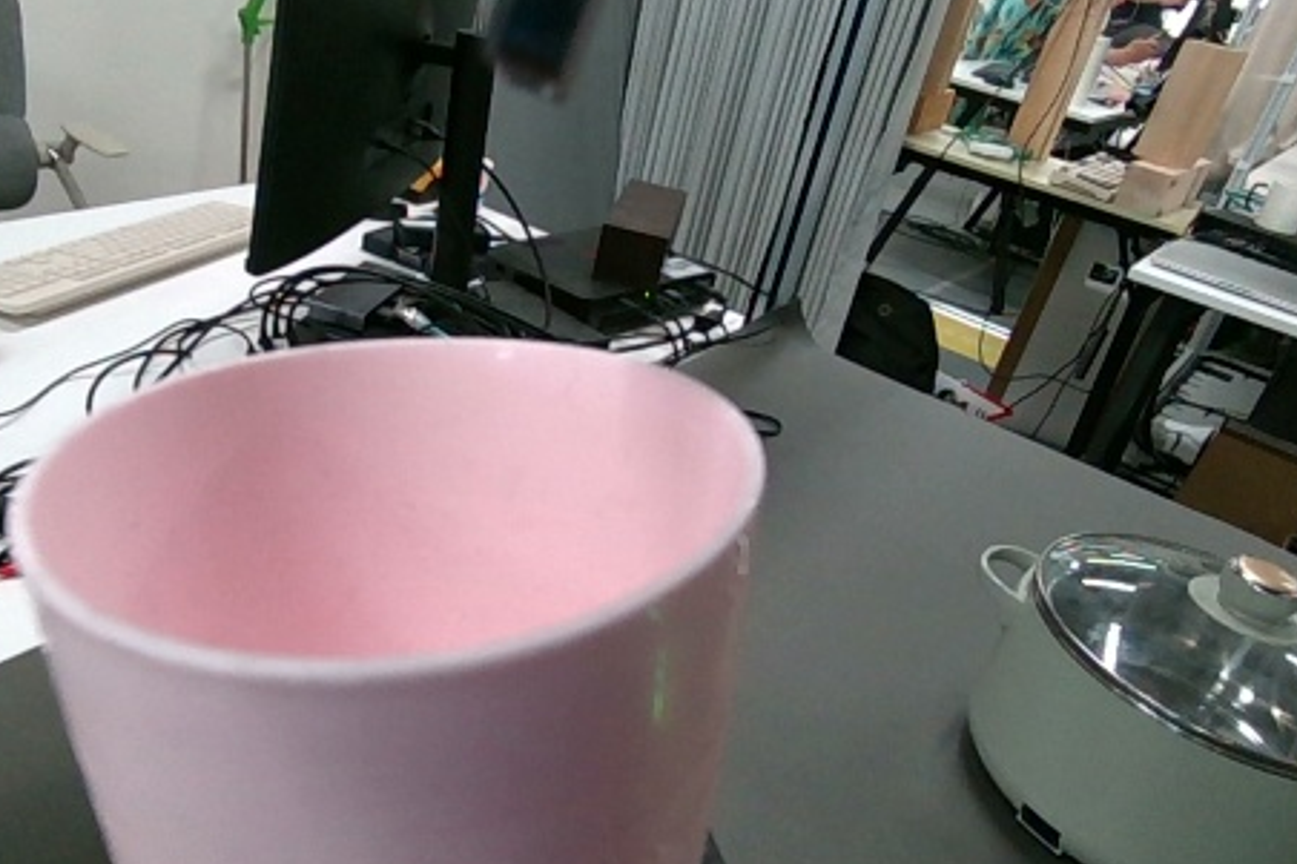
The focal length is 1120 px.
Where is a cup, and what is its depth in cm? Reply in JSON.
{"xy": [388, 601], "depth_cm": 14.2}
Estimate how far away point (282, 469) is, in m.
0.132
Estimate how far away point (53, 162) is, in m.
2.050
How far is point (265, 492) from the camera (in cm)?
13.1
